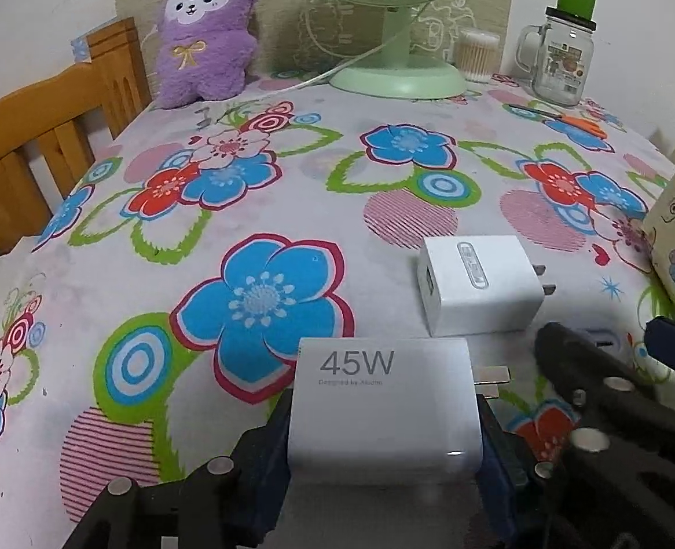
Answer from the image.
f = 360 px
(1) closest to cam between the point at x=106, y=384 and the point at x=169, y=486?
(1) the point at x=106, y=384 (2) the point at x=169, y=486
Solution: (2)
(2) Can you measure the point at x=659, y=230 to the point at x=106, y=384?
(1) 31.6 cm (2) 17.9 cm (3) 55.8 cm
Solution: (1)
(3) Now find how far the point at x=400, y=422 is from the point at x=169, y=486.
(1) 2.0 cm (2) 6.6 cm (3) 3.6 cm
Solution: (2)
(4) i need the depth for the point at x=400, y=422
(1) 15.8 cm (2) 9.2 cm
Solution: (2)
(5) Distance of the point at x=305, y=477 relative to the point at x=161, y=235?
(1) 9.7 cm (2) 17.1 cm (3) 5.5 cm (4) 3.1 cm
Solution: (2)
